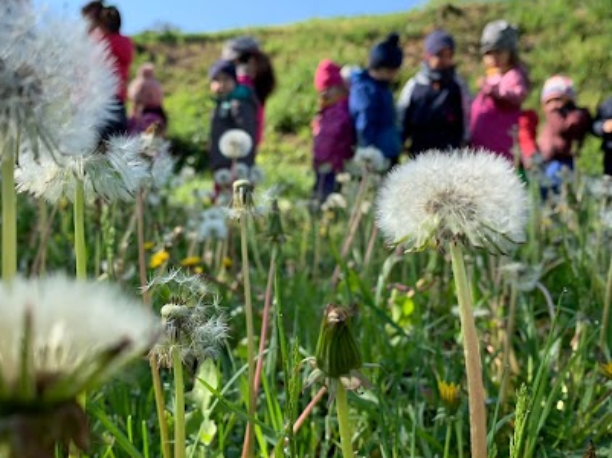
Operator: depth of the dandelion seed at (x=0, y=83)
Report lengths in millimetres. No need to be exact. Leave out the unit.
Robot: 254
Operator: What's the range from the camera to the spot at pixel (x=58, y=49)? Report lengths in millimetres. No need to be exact. Leave out the unit.
Robot: 261
Operator: Compared to the spot at pixel (x=41, y=319), how much farther from the lens is the green stem at (x=8, y=219)? Report lengths in millimetres. No need to be exact. Leave out the unit.
Robot: 37
Operator: Measure the dandelion seed at (x=0, y=83) to the faded dandelion head at (x=34, y=350), straight line. Report lengths in millimetres. No need to be exact. Leave out the unit.
Robot: 70
